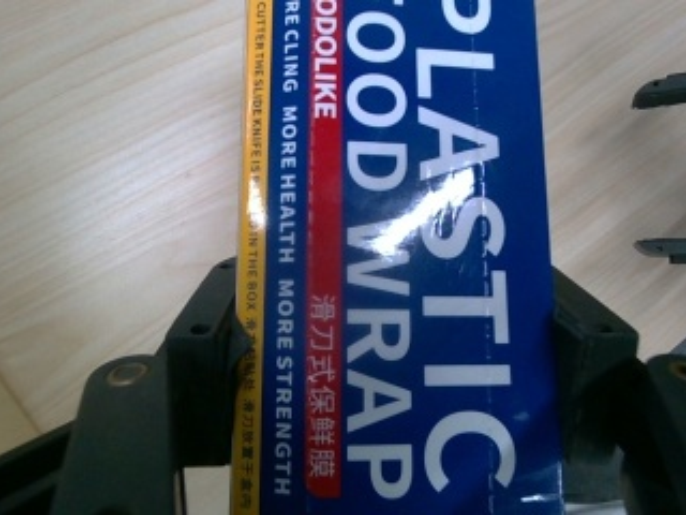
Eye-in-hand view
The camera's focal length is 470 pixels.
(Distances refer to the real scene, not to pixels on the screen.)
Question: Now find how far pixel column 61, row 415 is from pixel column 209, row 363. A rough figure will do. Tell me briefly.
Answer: It comes to 23 centimetres.

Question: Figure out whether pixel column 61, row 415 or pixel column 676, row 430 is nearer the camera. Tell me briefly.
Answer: pixel column 676, row 430

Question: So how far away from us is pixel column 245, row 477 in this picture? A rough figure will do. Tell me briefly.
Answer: Pixel column 245, row 477 sits about 7 centimetres away.

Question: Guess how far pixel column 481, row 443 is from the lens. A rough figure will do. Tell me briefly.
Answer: Its depth is about 8 centimetres.

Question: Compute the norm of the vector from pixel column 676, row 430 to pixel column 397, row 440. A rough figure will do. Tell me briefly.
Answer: Approximately 4 centimetres.

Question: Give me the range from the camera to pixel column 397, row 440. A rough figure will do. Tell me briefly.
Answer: Estimated at 8 centimetres.

